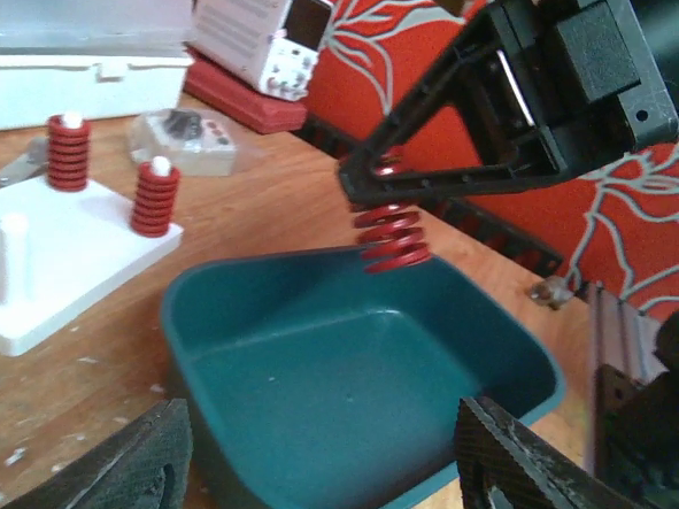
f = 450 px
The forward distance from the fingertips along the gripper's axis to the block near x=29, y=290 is 15 centimeters.
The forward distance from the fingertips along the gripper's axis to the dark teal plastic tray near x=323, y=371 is 18 centimeters.
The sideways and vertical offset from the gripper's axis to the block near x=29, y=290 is 17 centimeters to the left and 5 centimeters down.
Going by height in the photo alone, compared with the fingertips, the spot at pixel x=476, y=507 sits lower.
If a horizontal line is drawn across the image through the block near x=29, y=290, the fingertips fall below it.
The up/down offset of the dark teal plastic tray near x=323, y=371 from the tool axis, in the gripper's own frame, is 13 centimeters down.
